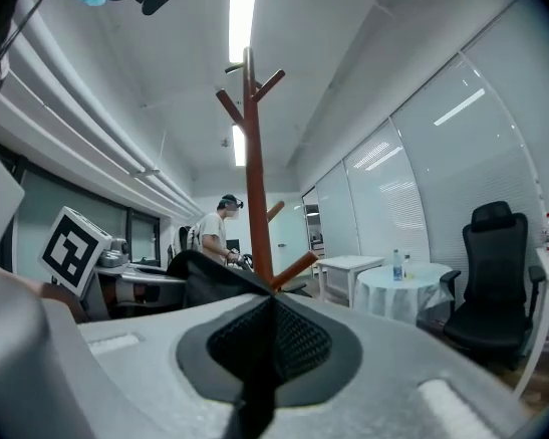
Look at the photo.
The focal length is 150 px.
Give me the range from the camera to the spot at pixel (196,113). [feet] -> 6.9
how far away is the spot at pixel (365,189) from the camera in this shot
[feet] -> 6.6
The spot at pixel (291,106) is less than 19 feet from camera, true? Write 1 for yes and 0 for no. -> 1
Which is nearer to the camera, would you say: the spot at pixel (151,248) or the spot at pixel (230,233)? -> spot at pixel (151,248)
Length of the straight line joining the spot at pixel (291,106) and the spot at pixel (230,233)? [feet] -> 10.5
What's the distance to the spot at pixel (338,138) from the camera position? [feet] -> 8.0
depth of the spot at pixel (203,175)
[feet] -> 13.2
